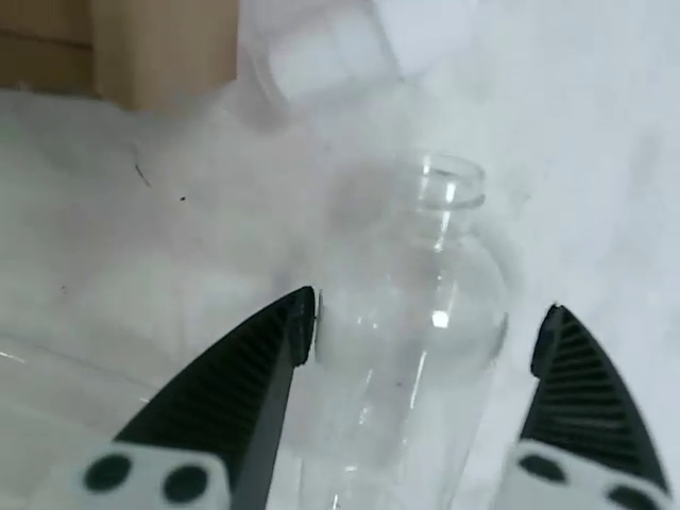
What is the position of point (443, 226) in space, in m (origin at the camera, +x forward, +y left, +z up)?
(0.130, -0.026, 0.008)

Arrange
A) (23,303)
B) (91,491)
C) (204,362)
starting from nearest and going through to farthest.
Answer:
(91,491), (204,362), (23,303)

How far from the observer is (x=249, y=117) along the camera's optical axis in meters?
0.122

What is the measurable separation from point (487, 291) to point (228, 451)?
0.272ft

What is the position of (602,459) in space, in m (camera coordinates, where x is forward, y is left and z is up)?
(0.079, -0.042, -0.034)

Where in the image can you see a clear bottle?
(409, 318)

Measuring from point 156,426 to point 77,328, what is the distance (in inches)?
3.26

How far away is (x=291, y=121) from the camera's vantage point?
12.2cm

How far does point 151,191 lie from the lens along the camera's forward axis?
0.432 ft

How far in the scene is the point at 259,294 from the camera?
142mm

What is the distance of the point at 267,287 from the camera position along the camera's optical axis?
141 millimetres

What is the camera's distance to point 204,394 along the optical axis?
3.73 inches

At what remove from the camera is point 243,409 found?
92 mm

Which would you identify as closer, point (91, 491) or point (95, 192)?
point (91, 491)

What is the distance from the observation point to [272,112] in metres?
0.121

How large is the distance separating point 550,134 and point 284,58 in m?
0.067

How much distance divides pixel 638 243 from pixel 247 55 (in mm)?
113
